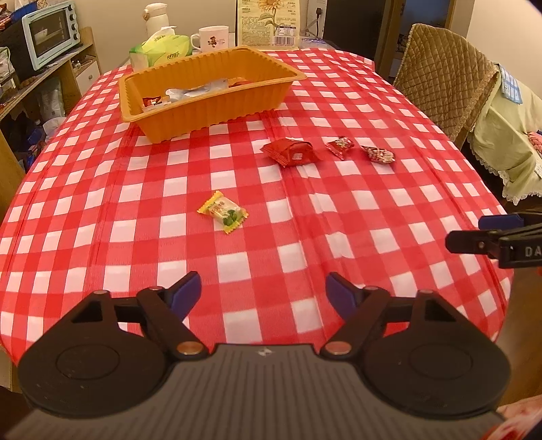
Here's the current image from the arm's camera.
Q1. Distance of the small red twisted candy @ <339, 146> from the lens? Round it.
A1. Estimated at 32 centimetres.

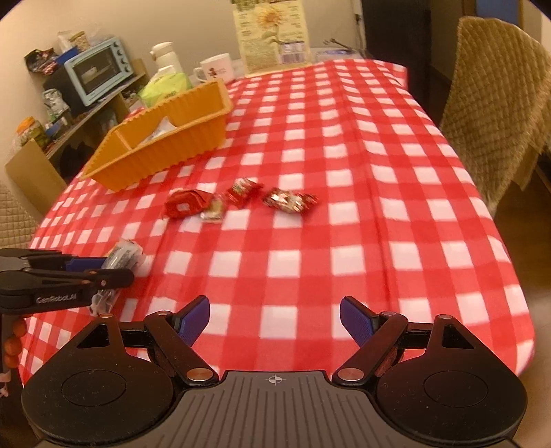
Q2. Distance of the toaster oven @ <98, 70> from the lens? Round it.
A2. Estimated at 93 centimetres.

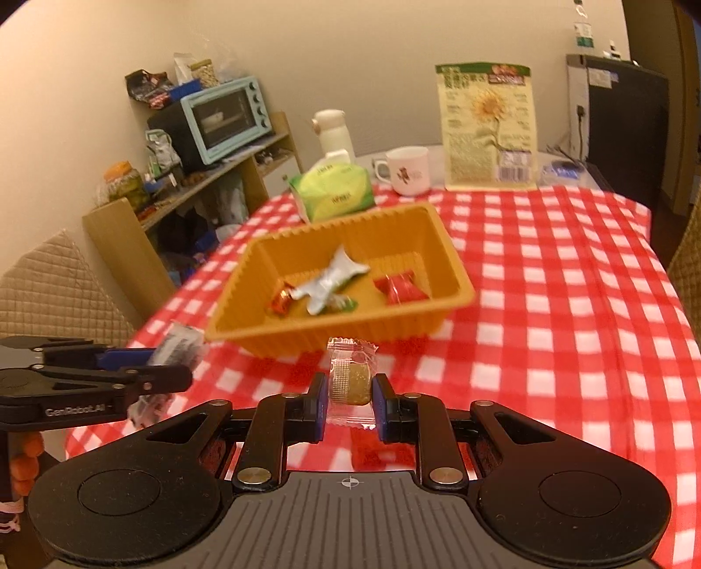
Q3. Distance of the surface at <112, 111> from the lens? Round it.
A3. Estimated at 90 centimetres.

